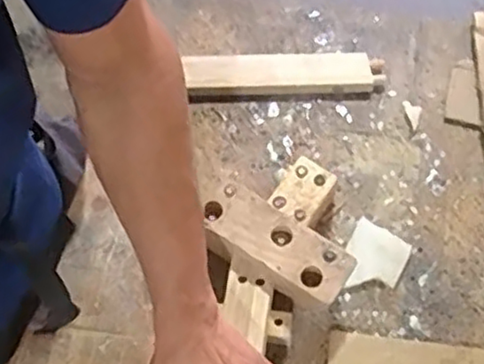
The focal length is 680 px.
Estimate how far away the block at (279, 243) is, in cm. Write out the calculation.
Edge pixels: (203, 201), (342, 290)
True size ≈ 16.6 cm
Size in pixels = sqrt((342 - 203)^2 + (290 - 201)^2) = 165 px
Depth = focal length * true size / size in pixels = 680 * 16.6 / 165 = 68.4 cm
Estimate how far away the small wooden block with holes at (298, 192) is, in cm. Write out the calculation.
Edge pixels: (320, 165), (289, 217)
True size ≈ 6.4 cm
Size in pixels = sqrt((320 - 289)^2 + (217 - 165)^2) = 61 px
Depth = focal length * true size / size in pixels = 680 * 6.4 / 61 = 71.3 cm
